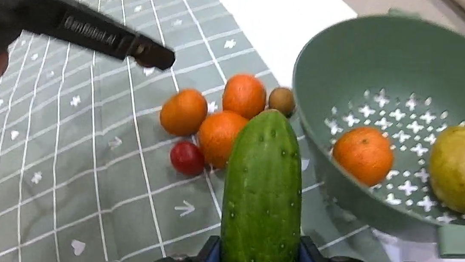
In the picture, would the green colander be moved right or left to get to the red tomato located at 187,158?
Left

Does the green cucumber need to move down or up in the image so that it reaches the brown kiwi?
Up

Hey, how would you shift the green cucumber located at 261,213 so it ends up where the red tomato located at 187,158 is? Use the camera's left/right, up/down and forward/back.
5.9 cm to the left, 2.6 cm up and 12.4 cm forward

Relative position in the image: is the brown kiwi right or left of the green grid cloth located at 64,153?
Right

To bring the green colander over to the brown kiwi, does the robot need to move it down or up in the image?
Down

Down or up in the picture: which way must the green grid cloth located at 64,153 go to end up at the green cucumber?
Down

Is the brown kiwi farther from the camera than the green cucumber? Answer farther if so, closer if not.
Farther

